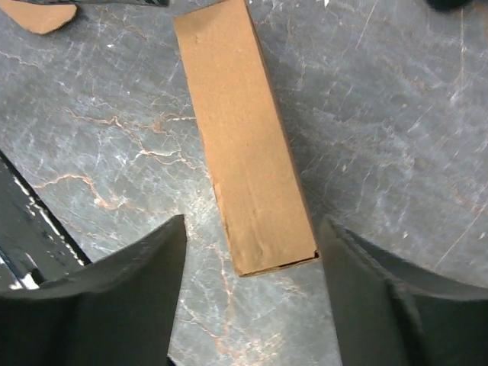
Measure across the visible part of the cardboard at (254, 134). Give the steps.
Real size ≈ 5.0 cm
Edges: (204, 147), (282, 127)
Apparent size = √((282 - 204)² + (147 - 127)²) = 81 px
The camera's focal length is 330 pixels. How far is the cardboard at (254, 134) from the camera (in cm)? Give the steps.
Distance from the camera = focal length · real size / apparent size = 330 · 5.0 / 81 = 20.4 cm
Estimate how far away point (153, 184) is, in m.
0.312
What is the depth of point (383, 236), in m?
0.270
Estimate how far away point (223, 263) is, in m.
0.291
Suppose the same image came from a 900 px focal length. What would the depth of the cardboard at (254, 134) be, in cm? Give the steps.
Distance from the camera = focal length · real size / apparent size = 900 · 5.0 / 81 = 55.6 cm
